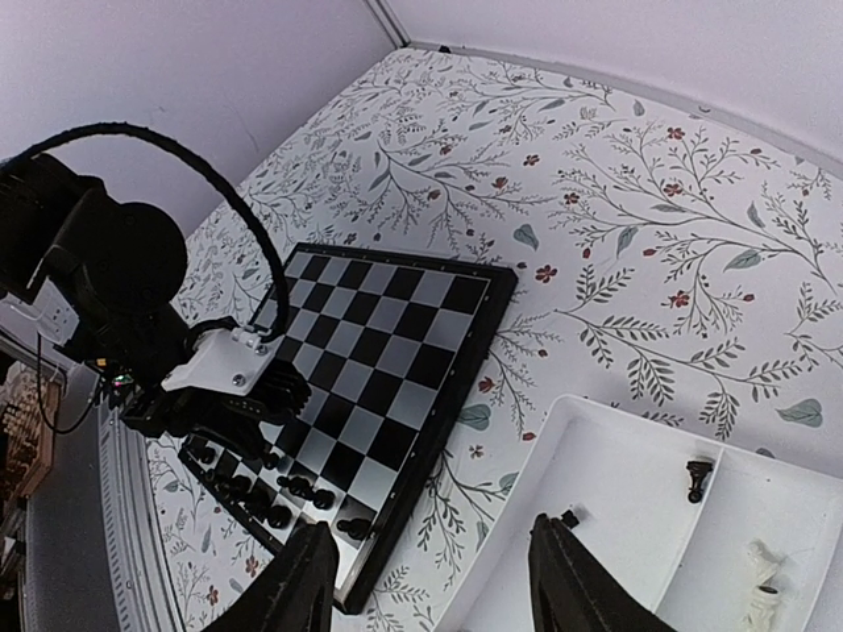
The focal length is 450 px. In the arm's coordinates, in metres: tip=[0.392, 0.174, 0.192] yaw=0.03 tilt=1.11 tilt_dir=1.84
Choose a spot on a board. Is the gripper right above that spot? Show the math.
Board: pixel (390, 332)
Where the gripper would land: (566, 561)
Gap right in the picture ≈ -0.112 m
Gap up in the picture ≈ 0.188 m
Picture right, in the arm's axes = (cos(yaw), sin(yaw)) = (cos(0.03), sin(0.03)) = (1.000, 0.030)
Picture up, in the arm's axes = (-sin(yaw), cos(yaw)) = (-0.030, 1.000)
Move = gap right * picture right + gap up * picture up = -0.112 * (1.000, 0.030) + 0.188 * (-0.030, 1.000) = (-0.118, 0.185) m
Target = tip + move = (0.392, 0.174) + (-0.118, 0.185) = (0.274, 0.359) m
Length of the move = sqrt((-0.118)^2 + 0.185^2) = 0.219 m
Lined up (within 0.02 m)? 0.219 >= 0.02, so no
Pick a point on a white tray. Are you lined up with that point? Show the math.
White tray: pixel (603, 461)
Where the gripper would land: (566, 561)
Gap right in the picture ≈ 0.031 m
Gap up in the picture ≈ 0.057 m
Picture right, in the arm's axes = (cos(yaw), sin(yaw)) = (cos(0.03), sin(0.03)) = (1.000, 0.030)
Picture up, in the arm's axes = (-sin(yaw), cos(yaw)) = (-0.030, 1.000)
Move = gap right * picture right + gap up * picture up = 0.031 * (1.000, 0.030) + 0.057 * (-0.030, 1.000) = (0.029, 0.058) m
Target = tip + move = (0.392, 0.174) + (0.029, 0.058) = (0.421, 0.232) m
Length of the move = sqrt(0.029^2 + 0.058^2) = 0.065 m
Lined up (within 0.02 m)? 0.065 >= 0.02, so no
